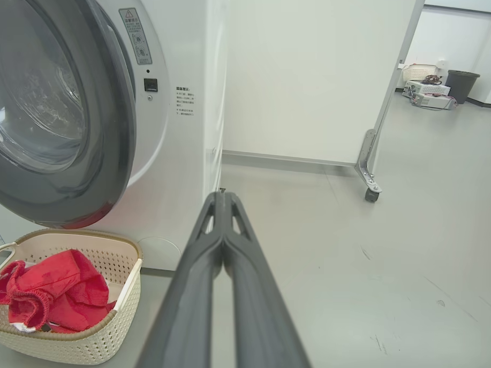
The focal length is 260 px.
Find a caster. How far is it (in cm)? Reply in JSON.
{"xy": [370, 195], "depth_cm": 90.2}
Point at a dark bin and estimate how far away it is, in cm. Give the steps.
Position in the image: (461, 80)
Opposite edges: (445, 83), (470, 89)
Size in pixels = √((470 − 445)² + (89 − 83)²) = 26 px
Physical size ≈ 20.5 cm
Depth = focal length × physical size / size in pixels = 260 × 20.5 / 26 = 205.0 cm
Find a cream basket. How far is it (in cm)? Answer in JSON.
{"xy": [87, 347], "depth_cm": 37.9}
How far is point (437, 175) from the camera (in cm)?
109.5
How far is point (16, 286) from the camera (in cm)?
35.3
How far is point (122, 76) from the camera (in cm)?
27.0
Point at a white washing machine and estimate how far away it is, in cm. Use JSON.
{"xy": [108, 168], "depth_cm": 32.9}
